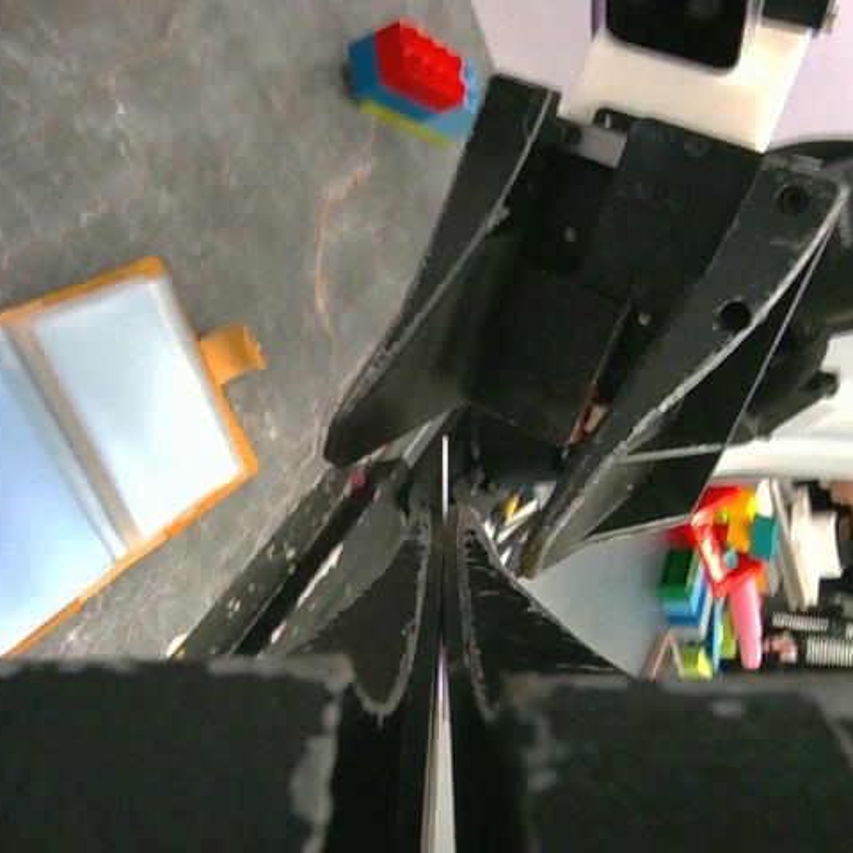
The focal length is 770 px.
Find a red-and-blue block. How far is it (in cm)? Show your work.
Pixel: (413, 79)
Opposite edges: (390, 117), (439, 43)
Size in the image = √((439 - 390)² + (117 - 43)²) = 89 px
Physical size ≈ 5.2 cm
Depth = focal length · physical size / size in the image = 770 · 5.2 / 89 = 45.0 cm
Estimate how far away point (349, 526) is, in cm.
41.5
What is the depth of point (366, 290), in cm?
45.3
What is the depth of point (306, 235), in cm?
41.3
